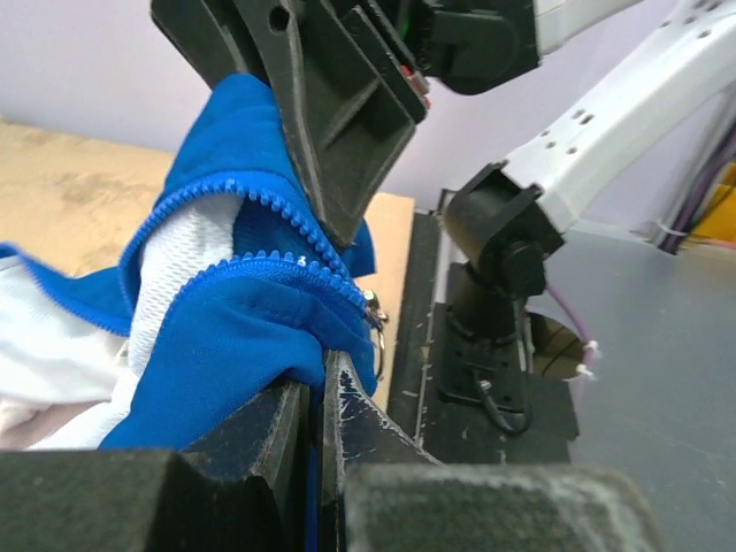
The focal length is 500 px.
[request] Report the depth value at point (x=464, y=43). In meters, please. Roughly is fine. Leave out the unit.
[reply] 0.26
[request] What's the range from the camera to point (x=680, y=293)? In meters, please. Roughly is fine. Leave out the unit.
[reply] 0.58
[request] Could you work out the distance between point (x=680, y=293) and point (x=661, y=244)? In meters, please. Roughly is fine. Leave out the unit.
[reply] 0.10
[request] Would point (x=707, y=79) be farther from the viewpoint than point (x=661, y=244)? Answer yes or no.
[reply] no
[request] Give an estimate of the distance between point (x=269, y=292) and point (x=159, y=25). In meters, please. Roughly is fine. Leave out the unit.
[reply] 0.13
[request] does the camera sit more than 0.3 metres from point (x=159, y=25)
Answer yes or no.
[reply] no
